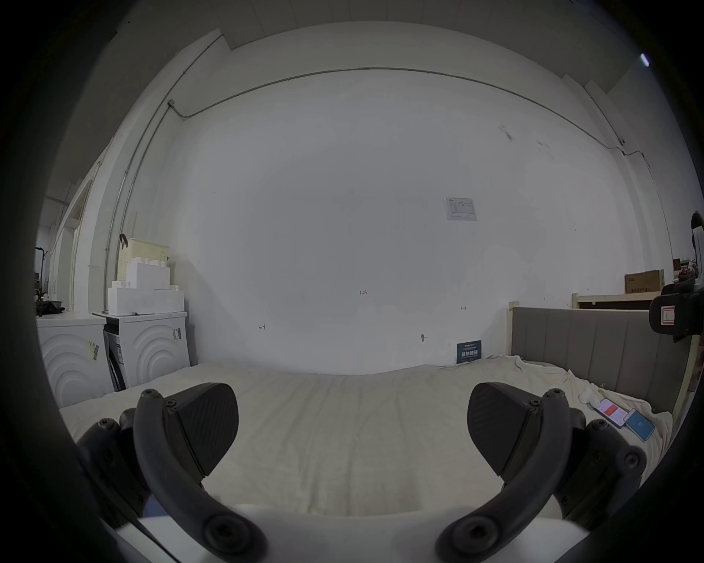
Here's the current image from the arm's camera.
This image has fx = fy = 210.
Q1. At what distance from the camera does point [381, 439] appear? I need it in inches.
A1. It's about 19.1 inches away.

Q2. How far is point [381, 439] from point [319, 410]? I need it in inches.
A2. 11.0 inches

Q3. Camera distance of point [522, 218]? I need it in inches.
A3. Depth: 44.8 inches.

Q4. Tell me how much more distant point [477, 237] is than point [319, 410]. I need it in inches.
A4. Depth difference is 19.1 inches.

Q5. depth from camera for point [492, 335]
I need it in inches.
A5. Close to 43.3 inches.

